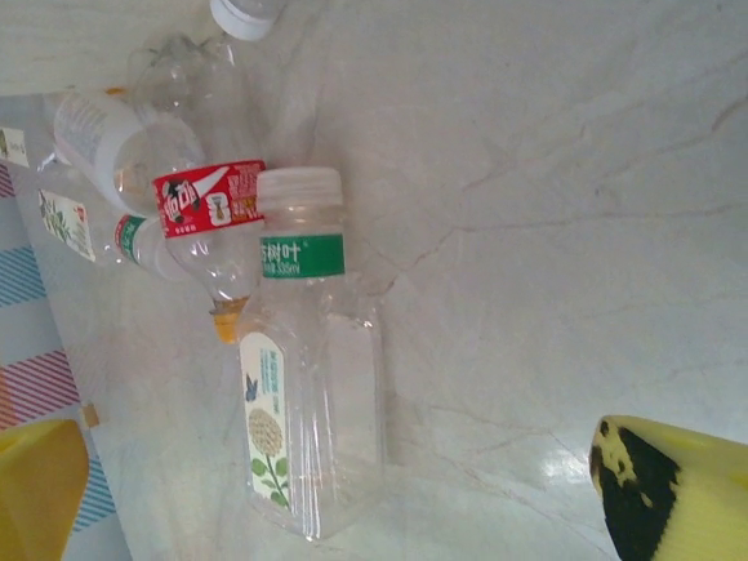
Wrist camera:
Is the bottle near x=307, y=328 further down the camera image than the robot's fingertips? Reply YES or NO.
NO.
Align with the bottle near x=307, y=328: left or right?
Left, judging by the image.
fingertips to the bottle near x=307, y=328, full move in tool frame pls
Shift 0.5 inches to the left, 2.1 inches down and 4.6 inches forward.
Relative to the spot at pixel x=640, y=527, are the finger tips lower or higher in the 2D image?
In the 2D image, the finger tips appear higher than the spot at pixel x=640, y=527.
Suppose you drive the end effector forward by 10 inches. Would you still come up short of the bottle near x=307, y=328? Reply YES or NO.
NO
